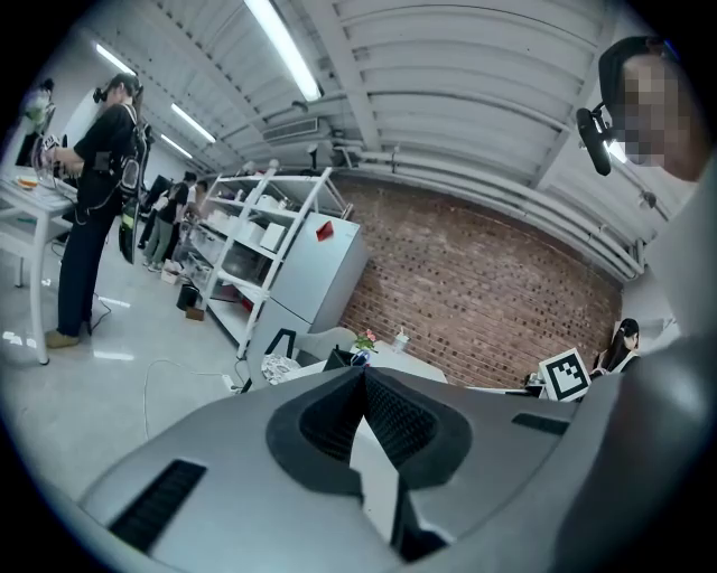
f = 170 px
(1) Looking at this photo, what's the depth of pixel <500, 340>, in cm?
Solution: approx. 131.4 cm
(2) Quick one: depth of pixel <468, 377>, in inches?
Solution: approx. 52.3 in
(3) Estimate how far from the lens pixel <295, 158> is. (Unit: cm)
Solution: approx. 227.2 cm
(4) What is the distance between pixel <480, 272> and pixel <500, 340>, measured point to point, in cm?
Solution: approx. 70.6 cm
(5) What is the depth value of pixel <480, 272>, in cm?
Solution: approx. 150.5 cm
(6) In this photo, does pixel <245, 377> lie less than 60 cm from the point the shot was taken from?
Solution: no
